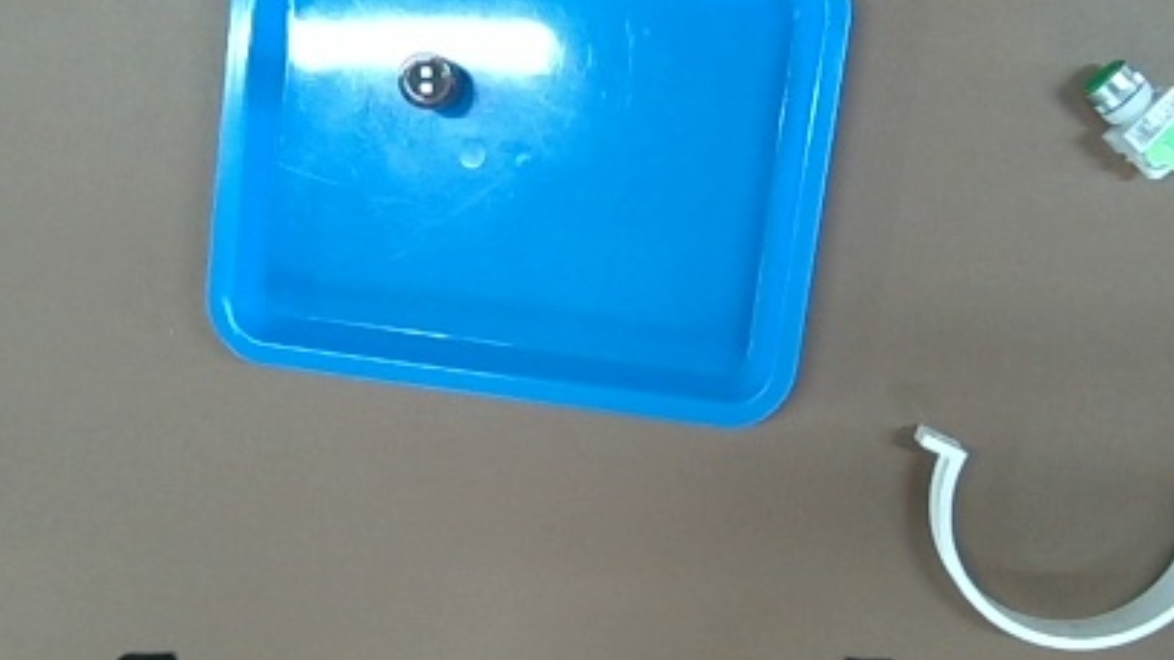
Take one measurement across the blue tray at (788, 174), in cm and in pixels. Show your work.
True size ≈ 33.4 cm
Edges: (220, 118), (827, 193)
Apparent size = √((827 - 220)² + (193 - 118)²) = 612 px
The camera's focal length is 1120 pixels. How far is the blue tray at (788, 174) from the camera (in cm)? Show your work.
Depth = focal length × true size / apparent size = 1120 × 33.4 / 612 = 61.1 cm
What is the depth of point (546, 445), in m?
0.655
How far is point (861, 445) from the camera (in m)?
0.645
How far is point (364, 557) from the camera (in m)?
0.670
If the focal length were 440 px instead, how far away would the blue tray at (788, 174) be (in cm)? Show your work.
Depth = focal length × true size / apparent size = 440 × 33.4 / 612 = 24.0 cm
